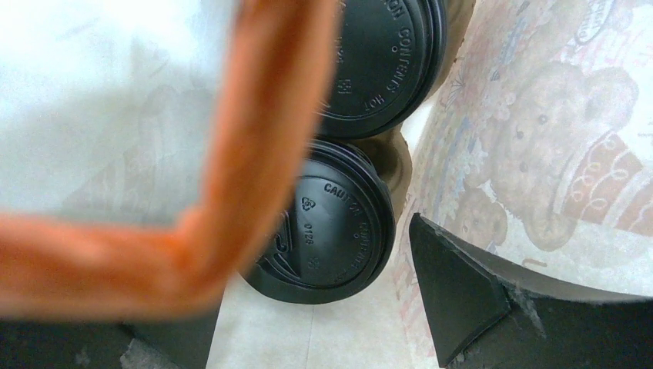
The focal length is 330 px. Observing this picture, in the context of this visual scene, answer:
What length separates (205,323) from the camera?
11.1cm

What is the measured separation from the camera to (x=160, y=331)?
0.082 meters

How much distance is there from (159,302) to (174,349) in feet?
0.056

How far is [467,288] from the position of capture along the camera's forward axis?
89mm

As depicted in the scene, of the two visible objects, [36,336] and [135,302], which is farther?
[135,302]

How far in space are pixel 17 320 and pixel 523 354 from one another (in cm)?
8.6

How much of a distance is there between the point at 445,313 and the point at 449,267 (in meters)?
0.016

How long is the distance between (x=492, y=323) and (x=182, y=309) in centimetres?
8.1

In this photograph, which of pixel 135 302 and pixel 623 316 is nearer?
pixel 623 316

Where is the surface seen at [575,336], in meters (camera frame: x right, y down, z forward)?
(0.040, 0.024, 0.053)

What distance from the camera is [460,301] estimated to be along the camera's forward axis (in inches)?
3.66

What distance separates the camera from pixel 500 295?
2.87 inches

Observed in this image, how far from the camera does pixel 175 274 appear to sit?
9.1cm

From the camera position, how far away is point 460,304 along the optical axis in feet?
0.307

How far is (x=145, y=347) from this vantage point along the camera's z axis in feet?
0.246

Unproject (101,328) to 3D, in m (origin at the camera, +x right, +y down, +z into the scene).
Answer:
(-0.041, 0.026, 0.060)

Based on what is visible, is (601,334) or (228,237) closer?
(601,334)
